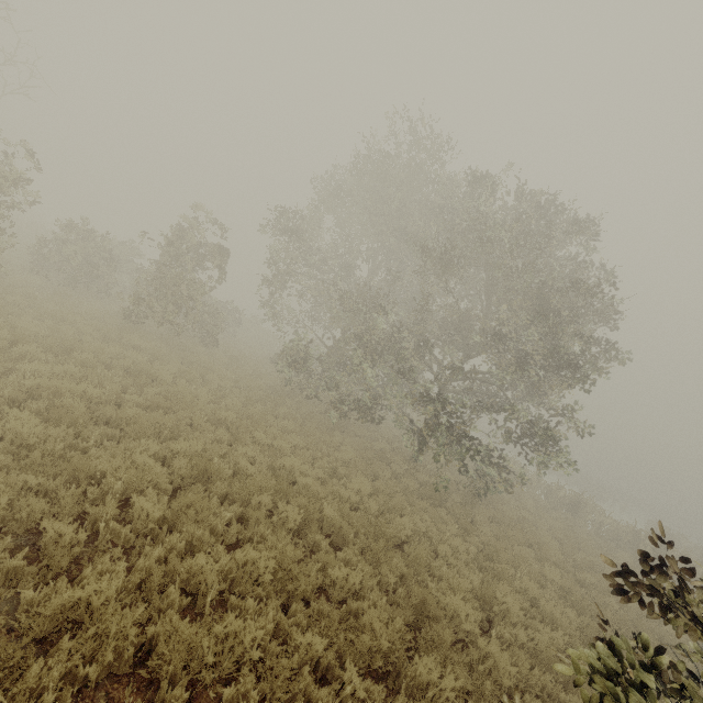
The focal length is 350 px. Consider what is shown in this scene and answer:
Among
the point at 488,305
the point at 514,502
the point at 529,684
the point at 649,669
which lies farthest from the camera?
the point at 514,502

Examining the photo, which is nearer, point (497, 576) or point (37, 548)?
point (37, 548)

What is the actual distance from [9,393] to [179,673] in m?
6.29

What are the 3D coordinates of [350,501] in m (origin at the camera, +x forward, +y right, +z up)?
(9.09, -0.01, -3.88)

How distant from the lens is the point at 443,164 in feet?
54.1

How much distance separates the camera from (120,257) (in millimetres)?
23266

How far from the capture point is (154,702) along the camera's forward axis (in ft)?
11.5

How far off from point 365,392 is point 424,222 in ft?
26.9

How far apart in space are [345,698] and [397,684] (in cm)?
92

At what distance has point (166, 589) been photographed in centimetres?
454

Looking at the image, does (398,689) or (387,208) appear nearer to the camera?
(398,689)

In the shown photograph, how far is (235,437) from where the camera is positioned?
998 centimetres

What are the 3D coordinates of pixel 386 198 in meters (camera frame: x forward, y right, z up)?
(17.02, 1.67, 7.42)

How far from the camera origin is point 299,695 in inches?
155

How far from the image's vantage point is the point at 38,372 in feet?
24.7

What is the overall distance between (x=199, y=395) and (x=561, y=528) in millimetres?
16485

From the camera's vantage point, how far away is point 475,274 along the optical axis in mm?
16672

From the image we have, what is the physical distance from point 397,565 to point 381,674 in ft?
7.66

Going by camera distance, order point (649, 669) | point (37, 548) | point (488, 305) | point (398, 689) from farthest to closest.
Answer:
1. point (488, 305)
2. point (398, 689)
3. point (37, 548)
4. point (649, 669)

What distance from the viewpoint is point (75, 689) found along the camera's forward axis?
120 inches

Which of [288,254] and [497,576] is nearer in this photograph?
[497,576]

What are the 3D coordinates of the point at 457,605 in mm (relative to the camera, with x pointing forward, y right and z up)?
(6461, 1948, -4674)
